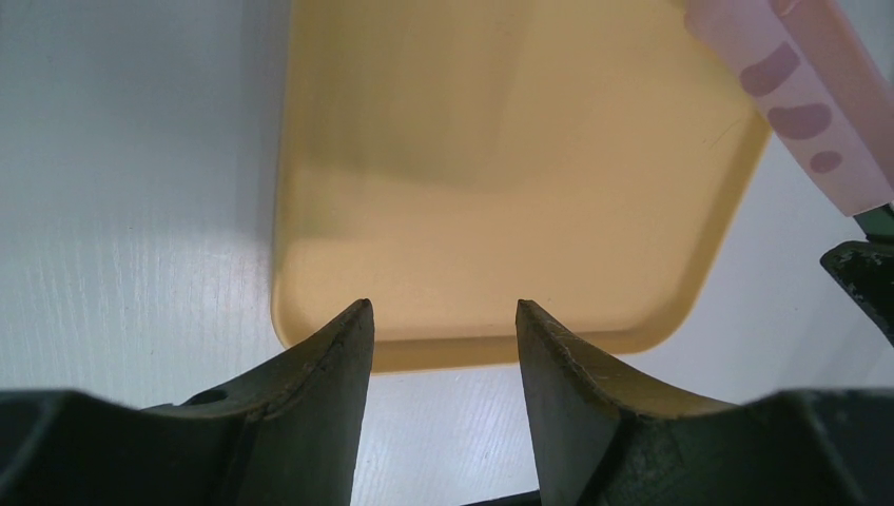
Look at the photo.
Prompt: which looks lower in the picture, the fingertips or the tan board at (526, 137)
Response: The fingertips.

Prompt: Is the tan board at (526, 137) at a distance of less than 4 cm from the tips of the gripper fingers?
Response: No.

